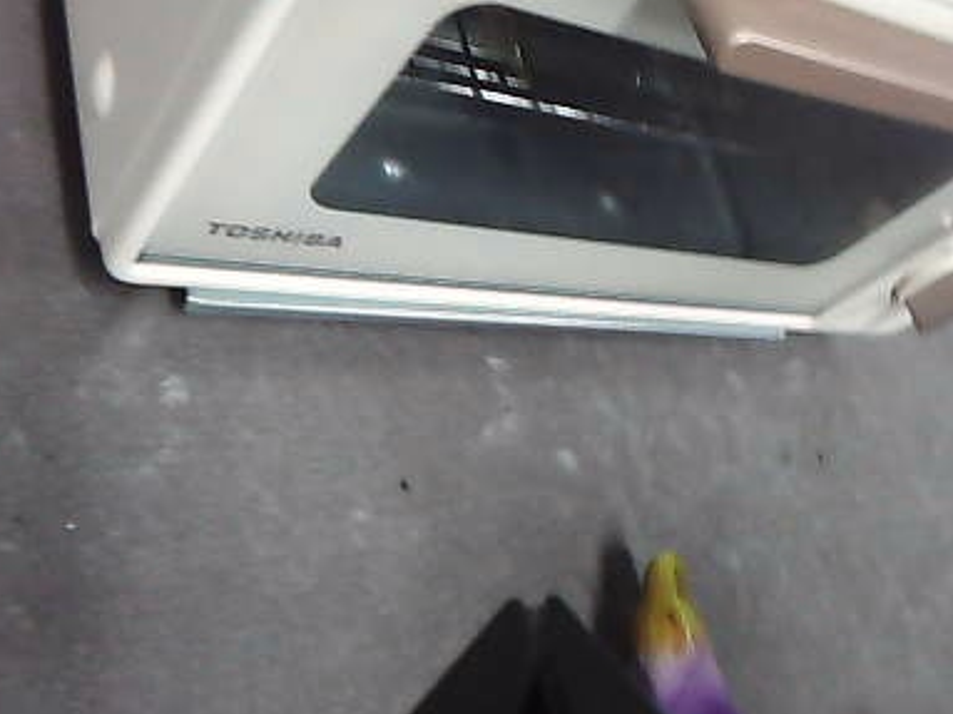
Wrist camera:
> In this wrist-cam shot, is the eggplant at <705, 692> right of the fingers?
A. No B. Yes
B. Yes
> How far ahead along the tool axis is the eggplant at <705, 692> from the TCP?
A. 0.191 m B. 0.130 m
A. 0.191 m
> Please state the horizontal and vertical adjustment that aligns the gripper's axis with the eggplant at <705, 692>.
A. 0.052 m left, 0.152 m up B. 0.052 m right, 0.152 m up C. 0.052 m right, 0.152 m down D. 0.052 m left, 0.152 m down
C. 0.052 m right, 0.152 m down
